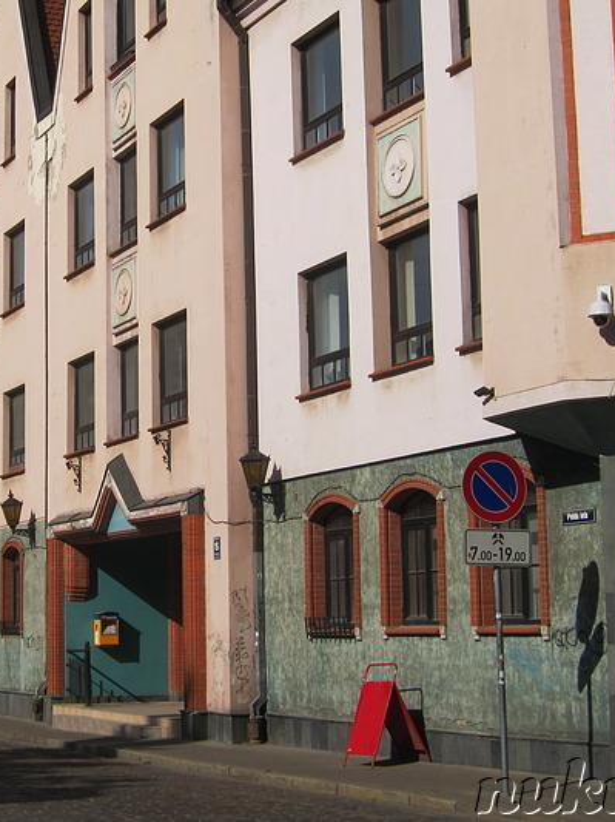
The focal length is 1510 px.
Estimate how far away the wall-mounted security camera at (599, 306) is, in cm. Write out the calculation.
Edges: (611, 286), (595, 326)
Real span: about 38.8 cm
Span in pixels = sqrt((611 - 595)^2 + (326 - 286)^2) = 43 px
Depth = focal length * real span / span in pixels = 1510 * 38.8 / 43 = 1362.5 cm
